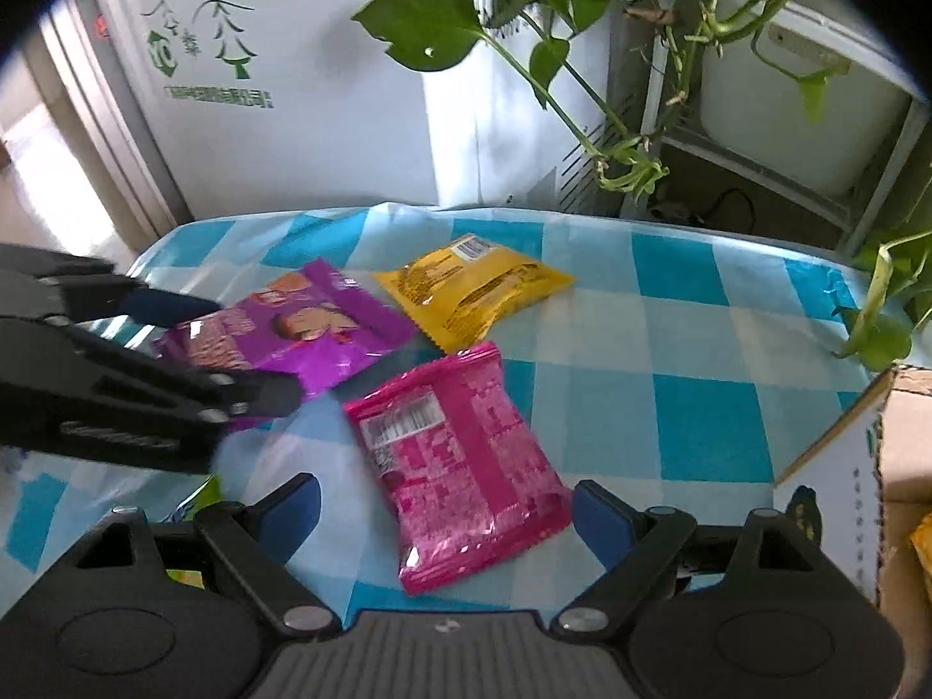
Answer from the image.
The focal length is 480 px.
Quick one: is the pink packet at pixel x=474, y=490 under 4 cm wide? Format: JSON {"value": false}
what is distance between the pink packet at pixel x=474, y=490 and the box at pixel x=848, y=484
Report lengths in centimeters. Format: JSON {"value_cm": 12.9}
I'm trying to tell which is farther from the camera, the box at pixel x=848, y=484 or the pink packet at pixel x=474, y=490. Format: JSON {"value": "pink packet"}
